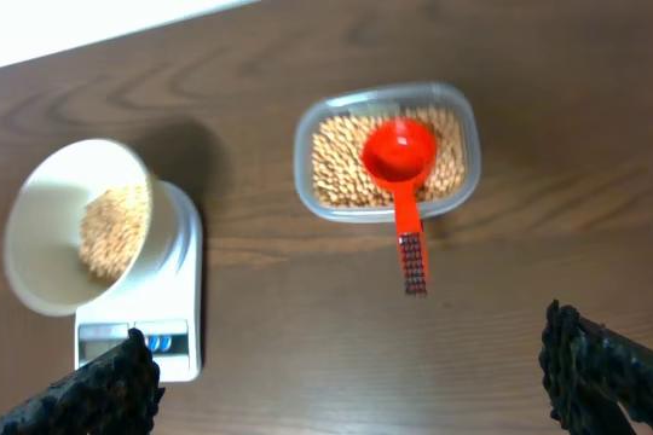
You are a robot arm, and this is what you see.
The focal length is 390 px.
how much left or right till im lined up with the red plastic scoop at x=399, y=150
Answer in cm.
Just about 5.6 centimetres right.
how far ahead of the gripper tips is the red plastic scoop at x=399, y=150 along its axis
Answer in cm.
27.1 centimetres.
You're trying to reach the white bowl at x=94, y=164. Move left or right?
I'd say left.
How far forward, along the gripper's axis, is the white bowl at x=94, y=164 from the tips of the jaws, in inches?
Around 12.7 inches forward.
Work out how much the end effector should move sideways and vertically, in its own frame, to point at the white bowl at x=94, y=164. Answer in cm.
Shift 25.6 centimetres left and 5.1 centimetres down.
